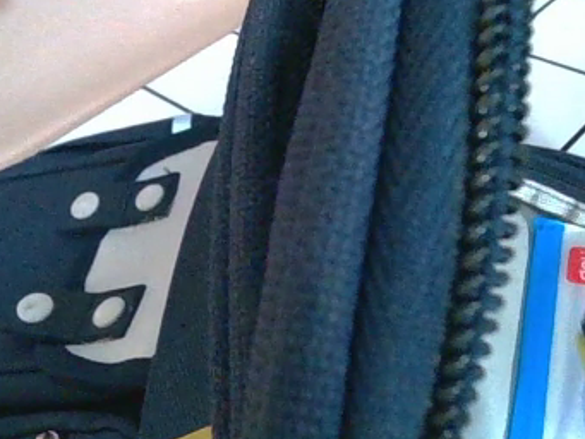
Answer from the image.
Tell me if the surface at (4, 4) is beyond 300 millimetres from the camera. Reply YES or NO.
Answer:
YES.
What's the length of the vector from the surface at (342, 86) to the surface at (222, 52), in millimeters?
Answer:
~533 millimetres.
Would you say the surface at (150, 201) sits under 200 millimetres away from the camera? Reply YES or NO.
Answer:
NO.
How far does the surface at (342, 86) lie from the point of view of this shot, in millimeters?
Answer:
~58 millimetres.
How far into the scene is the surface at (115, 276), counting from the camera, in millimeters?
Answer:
~290 millimetres.
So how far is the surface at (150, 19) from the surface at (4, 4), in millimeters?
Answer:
~123 millimetres.
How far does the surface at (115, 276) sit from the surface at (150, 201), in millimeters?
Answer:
~45 millimetres.
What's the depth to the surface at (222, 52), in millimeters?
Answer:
~570 millimetres.
